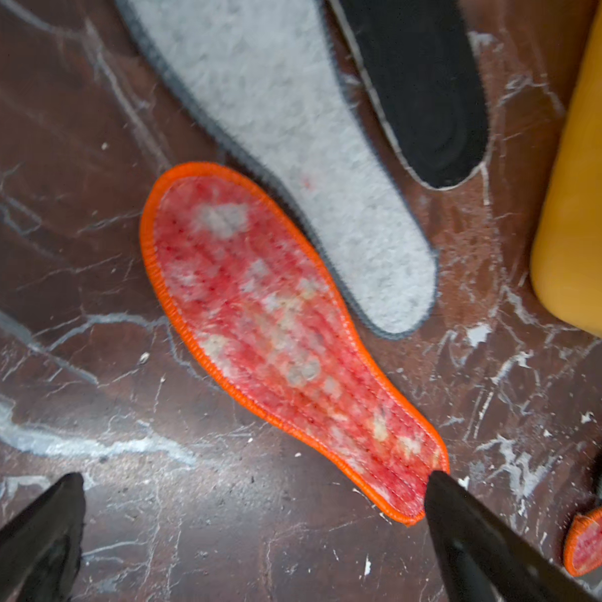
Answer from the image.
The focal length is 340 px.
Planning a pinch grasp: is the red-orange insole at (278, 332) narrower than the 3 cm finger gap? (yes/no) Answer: no
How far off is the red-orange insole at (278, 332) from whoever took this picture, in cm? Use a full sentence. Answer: The z-distance from the camera to the red-orange insole at (278, 332) is 16.3 cm.
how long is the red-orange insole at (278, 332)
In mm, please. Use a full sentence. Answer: The physical length of the red-orange insole at (278, 332) comes to roughly 227 mm.
